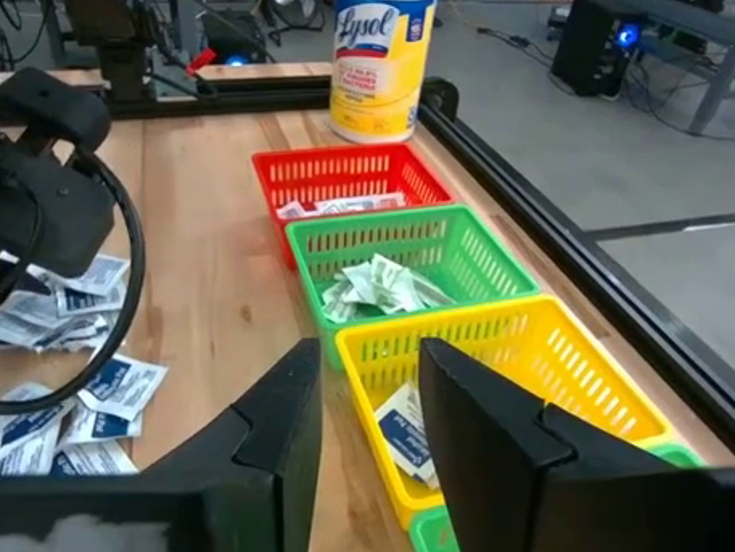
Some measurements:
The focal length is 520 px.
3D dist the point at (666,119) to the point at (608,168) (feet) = 3
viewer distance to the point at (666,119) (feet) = 11
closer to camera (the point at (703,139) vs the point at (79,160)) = point at (79,160)
